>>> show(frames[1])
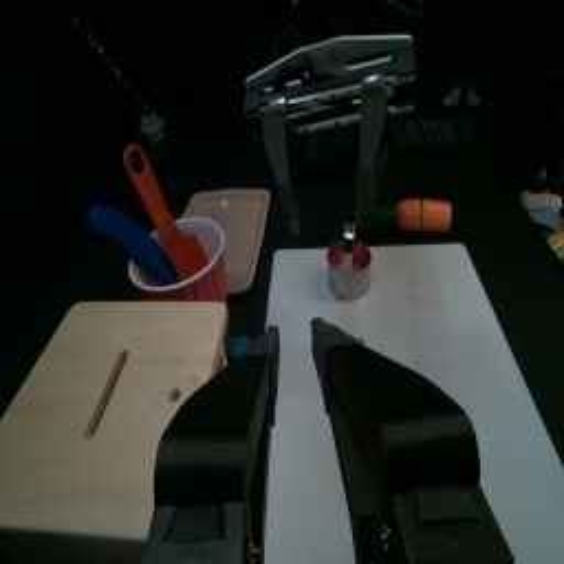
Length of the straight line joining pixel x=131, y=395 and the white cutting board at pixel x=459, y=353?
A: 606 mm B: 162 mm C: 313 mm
C
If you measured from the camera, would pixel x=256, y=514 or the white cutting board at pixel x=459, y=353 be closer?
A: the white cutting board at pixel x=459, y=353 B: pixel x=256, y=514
B
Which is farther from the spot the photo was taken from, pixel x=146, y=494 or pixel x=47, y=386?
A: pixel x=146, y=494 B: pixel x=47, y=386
B
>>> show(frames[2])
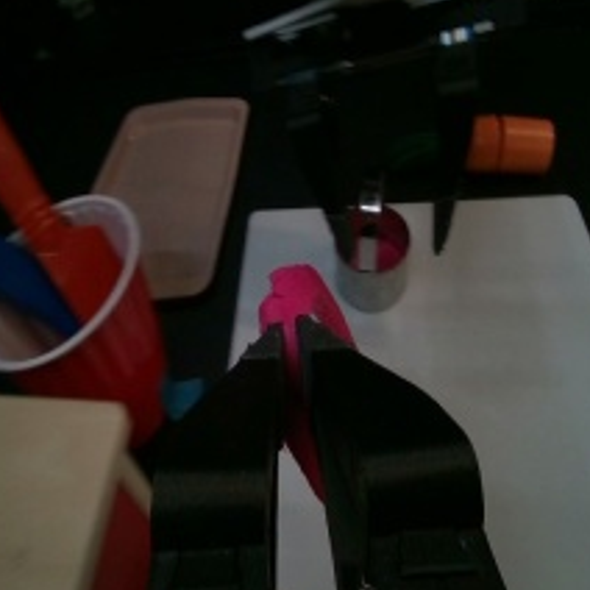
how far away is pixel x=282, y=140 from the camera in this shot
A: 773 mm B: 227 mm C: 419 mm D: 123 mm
C
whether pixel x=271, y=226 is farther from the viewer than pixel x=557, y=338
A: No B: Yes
B
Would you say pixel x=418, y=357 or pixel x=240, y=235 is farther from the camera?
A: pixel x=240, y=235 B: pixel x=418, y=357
A
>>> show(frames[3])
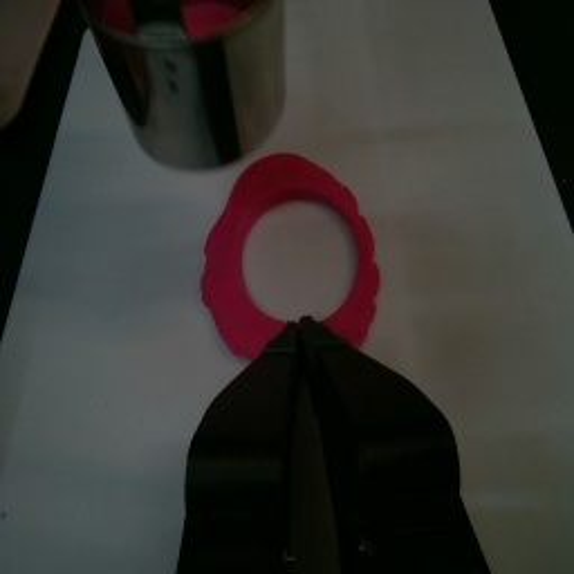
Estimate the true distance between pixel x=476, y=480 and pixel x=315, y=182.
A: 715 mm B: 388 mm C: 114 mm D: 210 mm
C
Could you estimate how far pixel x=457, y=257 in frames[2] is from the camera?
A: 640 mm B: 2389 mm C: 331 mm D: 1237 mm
C
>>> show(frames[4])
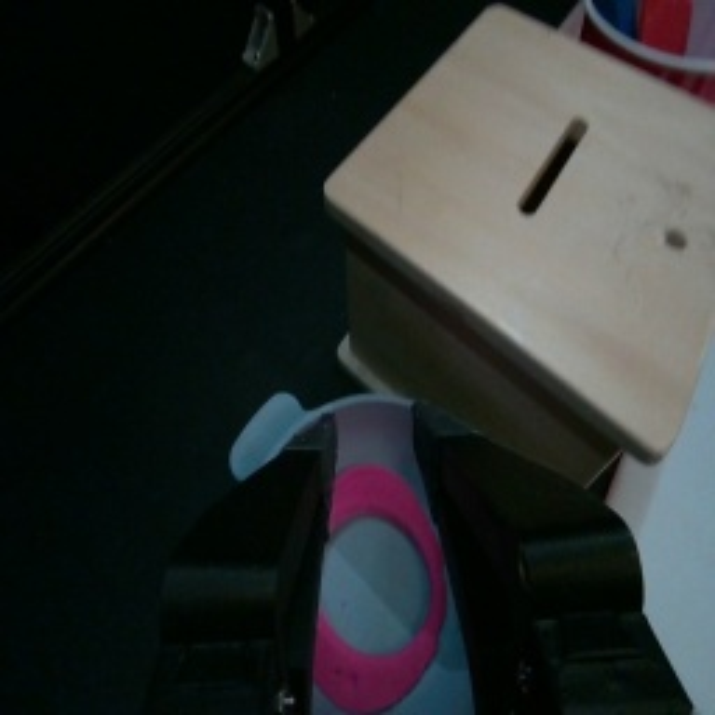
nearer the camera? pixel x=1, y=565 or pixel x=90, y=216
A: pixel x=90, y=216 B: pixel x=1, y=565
B
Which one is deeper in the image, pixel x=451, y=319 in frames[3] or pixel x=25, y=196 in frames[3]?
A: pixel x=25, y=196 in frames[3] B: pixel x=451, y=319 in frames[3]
A
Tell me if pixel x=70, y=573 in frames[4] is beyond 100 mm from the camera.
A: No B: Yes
B
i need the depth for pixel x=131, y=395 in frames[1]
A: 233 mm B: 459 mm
A
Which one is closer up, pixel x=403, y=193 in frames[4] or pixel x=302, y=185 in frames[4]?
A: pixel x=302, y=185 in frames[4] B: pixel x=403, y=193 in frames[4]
B
